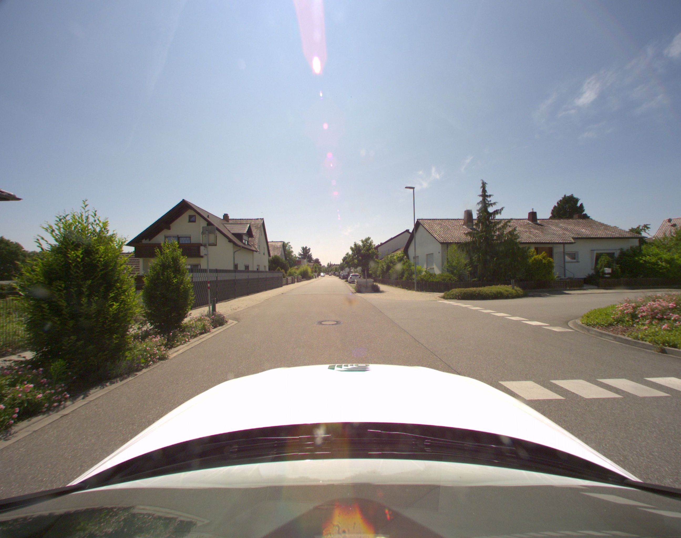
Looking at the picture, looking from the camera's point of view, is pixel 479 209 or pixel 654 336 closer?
pixel 654 336

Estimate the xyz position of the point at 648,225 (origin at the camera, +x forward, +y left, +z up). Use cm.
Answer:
(3628, -4316, 588)

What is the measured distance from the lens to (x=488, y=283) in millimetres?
17954

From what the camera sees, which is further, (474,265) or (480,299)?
(474,265)

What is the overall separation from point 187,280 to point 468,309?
999 cm

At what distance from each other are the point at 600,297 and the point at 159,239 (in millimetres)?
34413

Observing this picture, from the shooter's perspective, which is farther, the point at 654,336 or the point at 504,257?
the point at 504,257

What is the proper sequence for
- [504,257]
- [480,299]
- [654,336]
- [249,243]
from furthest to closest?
[249,243] → [504,257] → [480,299] → [654,336]

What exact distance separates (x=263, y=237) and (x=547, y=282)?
3270 cm

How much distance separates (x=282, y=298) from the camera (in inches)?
700

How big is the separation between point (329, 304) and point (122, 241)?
9264 mm

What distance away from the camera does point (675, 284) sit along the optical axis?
67.4 feet

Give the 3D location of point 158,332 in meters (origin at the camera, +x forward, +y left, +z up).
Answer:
(6.26, 4.58, -1.58)

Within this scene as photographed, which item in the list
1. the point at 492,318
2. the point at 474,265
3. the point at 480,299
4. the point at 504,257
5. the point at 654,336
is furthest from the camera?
the point at 474,265

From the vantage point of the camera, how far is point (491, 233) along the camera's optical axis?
18.3 metres

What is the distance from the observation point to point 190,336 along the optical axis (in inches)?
249

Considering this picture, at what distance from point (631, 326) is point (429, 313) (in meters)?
5.08

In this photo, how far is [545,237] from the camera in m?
22.4

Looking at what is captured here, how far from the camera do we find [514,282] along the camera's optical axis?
18.3 meters

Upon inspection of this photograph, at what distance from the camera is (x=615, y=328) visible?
251 inches

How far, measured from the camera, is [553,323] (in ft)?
25.1

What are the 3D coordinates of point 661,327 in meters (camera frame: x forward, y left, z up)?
(5.53, -6.87, -1.28)

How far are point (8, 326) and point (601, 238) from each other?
35.4 metres
